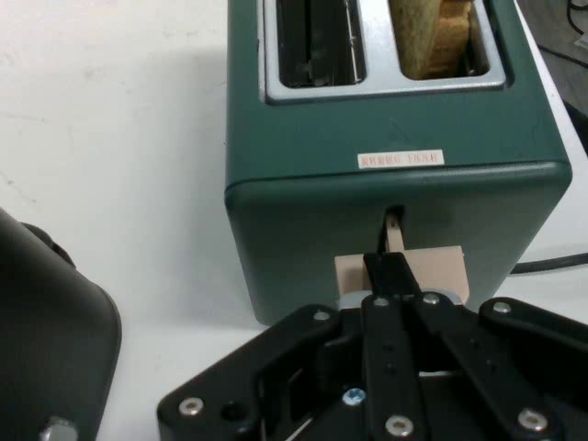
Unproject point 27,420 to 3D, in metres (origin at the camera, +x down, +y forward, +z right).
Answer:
(0.087, 0.242, -0.115)

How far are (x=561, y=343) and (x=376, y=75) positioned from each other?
12.4cm

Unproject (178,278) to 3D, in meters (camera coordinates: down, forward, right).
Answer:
(0.037, 0.352, -0.073)

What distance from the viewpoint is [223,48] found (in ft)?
1.482

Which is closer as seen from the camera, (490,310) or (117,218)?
(490,310)

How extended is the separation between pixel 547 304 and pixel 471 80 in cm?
18.1

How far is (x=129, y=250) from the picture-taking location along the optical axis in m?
0.363

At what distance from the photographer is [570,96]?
1160 mm

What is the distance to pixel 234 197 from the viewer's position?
0.199 m

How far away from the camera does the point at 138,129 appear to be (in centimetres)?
41.3

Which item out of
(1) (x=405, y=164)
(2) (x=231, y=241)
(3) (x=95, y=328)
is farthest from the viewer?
(2) (x=231, y=241)

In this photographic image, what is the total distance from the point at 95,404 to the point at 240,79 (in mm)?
192

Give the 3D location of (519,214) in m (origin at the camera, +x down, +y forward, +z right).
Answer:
(-0.002, 0.215, 0.086)

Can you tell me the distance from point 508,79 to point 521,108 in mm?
17

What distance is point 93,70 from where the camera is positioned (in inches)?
17.48

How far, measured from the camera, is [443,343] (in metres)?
0.126

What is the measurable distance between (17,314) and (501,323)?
191mm

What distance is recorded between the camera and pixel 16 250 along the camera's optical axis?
0.233m

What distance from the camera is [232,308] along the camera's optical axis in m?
0.340

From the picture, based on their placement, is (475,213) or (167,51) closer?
(475,213)

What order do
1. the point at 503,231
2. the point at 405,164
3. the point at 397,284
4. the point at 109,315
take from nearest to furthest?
the point at 397,284
the point at 405,164
the point at 503,231
the point at 109,315

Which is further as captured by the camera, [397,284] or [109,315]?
[109,315]

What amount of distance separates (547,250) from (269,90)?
229mm
